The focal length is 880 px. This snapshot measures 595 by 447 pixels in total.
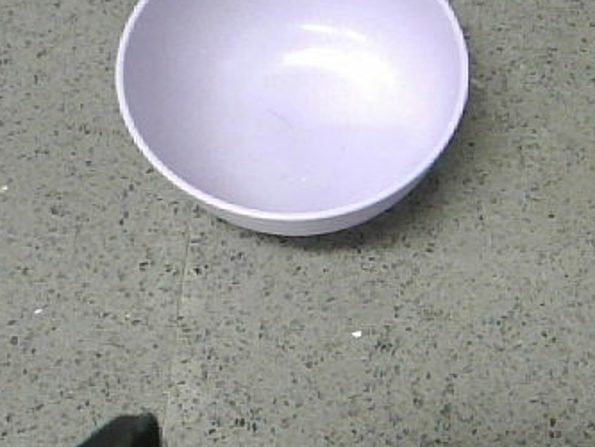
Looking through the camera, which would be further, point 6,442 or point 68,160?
point 68,160

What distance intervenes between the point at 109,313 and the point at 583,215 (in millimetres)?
202

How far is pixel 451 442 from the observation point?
1.094ft

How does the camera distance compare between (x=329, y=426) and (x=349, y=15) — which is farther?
(x=349, y=15)

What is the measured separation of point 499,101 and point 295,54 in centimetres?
9.4

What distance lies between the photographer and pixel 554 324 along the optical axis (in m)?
0.351

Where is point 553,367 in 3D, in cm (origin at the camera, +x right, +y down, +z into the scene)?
(10.2, 5.8, 34.3)

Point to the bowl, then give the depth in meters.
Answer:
(293, 75), 0.397 meters

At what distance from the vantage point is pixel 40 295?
0.374 meters

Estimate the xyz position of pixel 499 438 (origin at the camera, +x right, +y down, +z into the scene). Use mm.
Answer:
(77, 83, 333)

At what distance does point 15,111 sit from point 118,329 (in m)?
0.118

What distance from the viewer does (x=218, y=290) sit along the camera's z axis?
0.368 metres

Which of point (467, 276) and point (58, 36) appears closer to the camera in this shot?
point (467, 276)

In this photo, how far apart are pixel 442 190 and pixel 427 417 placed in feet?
0.329

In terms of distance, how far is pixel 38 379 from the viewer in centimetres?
35.8

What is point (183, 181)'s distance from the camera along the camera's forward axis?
325 mm

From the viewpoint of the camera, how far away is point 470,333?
13.86 inches

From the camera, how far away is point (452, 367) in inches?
13.64
